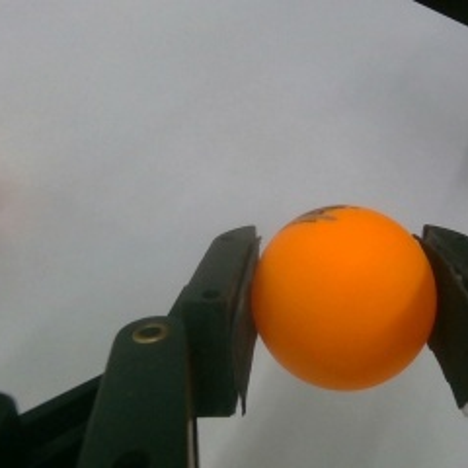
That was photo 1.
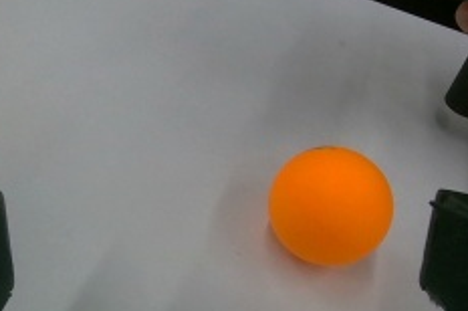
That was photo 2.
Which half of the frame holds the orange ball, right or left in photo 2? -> Right.
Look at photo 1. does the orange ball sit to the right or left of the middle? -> Right.
